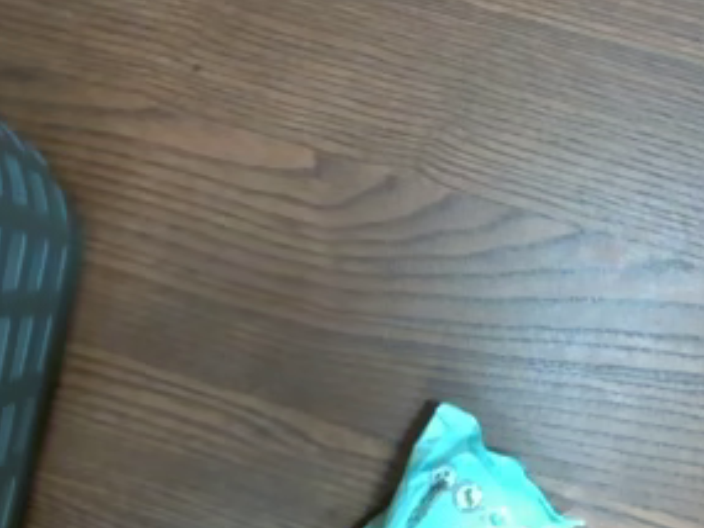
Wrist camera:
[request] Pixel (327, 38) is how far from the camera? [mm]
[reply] Pixel (327, 38) sits about 400 millimetres away.
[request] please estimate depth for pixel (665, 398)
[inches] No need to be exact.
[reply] Somewhere near 15 inches.
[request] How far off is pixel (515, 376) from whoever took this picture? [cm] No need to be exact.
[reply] Roughly 38 centimetres.
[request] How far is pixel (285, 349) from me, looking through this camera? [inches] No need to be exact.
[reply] 15 inches from the camera.
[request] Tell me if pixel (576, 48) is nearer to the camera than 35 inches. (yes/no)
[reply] yes
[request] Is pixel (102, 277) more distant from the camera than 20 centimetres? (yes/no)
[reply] yes
